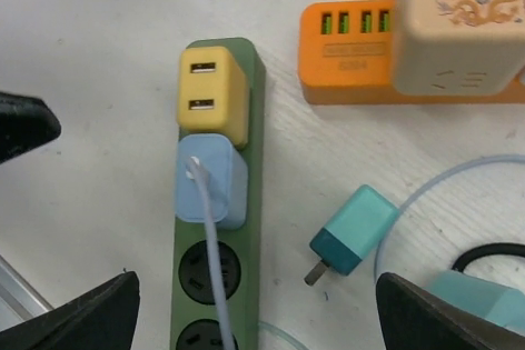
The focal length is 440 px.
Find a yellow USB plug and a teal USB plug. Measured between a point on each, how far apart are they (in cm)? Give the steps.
Yellow USB plug: pixel (214, 101), depth ≈ 20.4 cm
Teal USB plug: pixel (362, 221), depth ≈ 22.3 cm
Difference across the image ≈ 9.2 cm
Depth difference = 22.3 − 20.4 = 1.9 cm
Total distance = √(difference across the image² + depth difference²) = √(9.2² + 1.9²) = 9.4 cm
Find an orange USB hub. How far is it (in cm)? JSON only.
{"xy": [345, 62], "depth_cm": 23.9}
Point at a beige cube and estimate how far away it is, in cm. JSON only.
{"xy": [473, 18], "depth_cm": 16.8}
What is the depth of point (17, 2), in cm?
32.0
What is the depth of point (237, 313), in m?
0.245
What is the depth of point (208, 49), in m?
0.207
